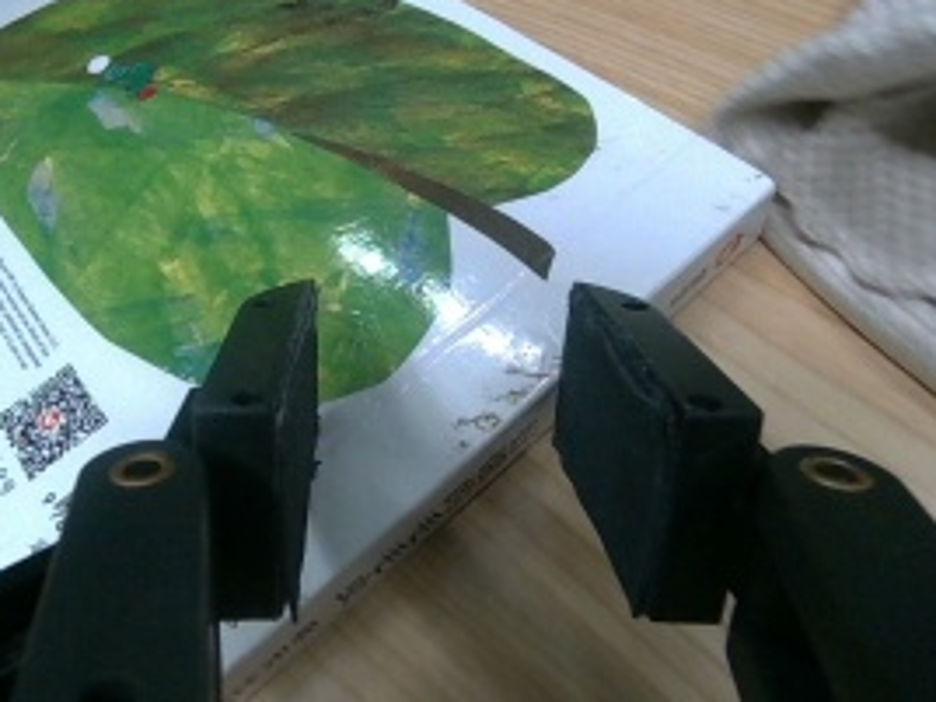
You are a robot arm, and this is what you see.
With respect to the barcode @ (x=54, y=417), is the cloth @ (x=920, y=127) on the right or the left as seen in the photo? Right
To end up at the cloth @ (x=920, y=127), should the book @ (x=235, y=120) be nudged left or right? Right
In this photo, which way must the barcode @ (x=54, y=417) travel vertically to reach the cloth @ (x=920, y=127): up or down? Up
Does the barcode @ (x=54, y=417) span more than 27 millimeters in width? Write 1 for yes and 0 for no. 0
